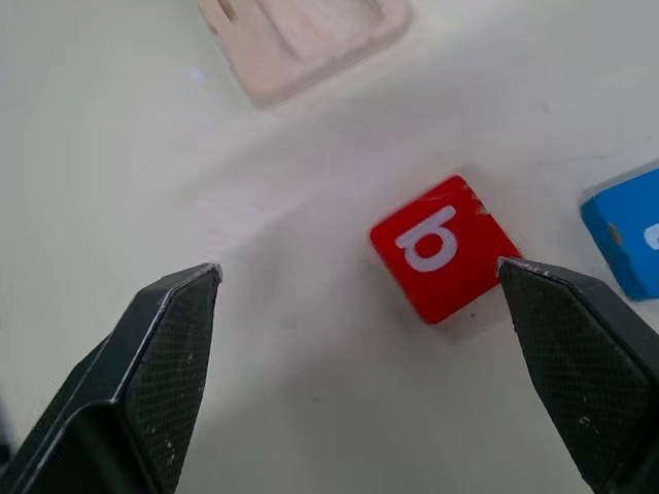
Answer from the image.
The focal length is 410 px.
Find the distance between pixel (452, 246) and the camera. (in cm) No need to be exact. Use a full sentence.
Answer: From the lens, pixel (452, 246) is about 11cm away.
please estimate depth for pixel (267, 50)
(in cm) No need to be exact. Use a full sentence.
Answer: The estimated depth of pixel (267, 50) from the camera is 14cm.
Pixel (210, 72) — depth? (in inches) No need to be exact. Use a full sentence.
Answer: The range from the camera to pixel (210, 72) is 5in.
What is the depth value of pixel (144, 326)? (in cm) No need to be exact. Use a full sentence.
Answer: From the lens, pixel (144, 326) is about 7cm away.
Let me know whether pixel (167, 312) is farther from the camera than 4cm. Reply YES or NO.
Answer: YES.
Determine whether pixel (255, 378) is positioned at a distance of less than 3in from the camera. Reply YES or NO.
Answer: NO.
